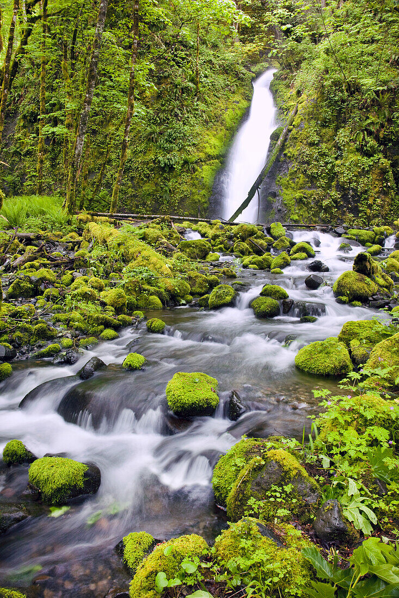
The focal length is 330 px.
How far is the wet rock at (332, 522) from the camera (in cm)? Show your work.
Edge pixels: (330, 499), (330, 541)
True size ≈ 27.0 cm
Size in pixels = 541 - 499 = 42 px
Distance = focal length * true size / size in pixels = 330 * 27.0 / 42 = 212.1 cm
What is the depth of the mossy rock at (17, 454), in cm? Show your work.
Edge pixels: (2, 458), (37, 458)
True size ≈ 38.9 cm
Size in pixels = 37 - 2 = 35 px
Distance = focal length * true size / size in pixels = 330 * 38.9 / 35 = 366.8 cm
